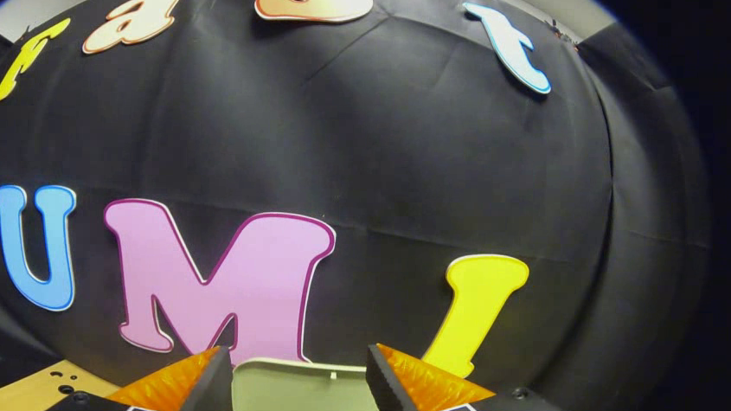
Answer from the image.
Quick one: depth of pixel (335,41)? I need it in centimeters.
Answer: Somewhere near 33.8 centimeters.
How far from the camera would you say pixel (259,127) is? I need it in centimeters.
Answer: Maybe 32.1 centimeters.
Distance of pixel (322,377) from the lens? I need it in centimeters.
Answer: Estimated at 19.9 centimeters.
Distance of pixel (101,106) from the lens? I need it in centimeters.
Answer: Estimated at 26.3 centimeters.
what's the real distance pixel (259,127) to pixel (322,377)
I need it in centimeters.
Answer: 32.6 centimeters
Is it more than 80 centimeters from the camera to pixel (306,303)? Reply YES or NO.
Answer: NO.
